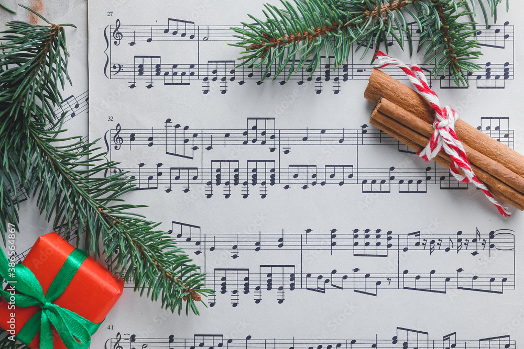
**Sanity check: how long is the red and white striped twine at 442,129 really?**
0.089 meters

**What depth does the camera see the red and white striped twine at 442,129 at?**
0.182 meters

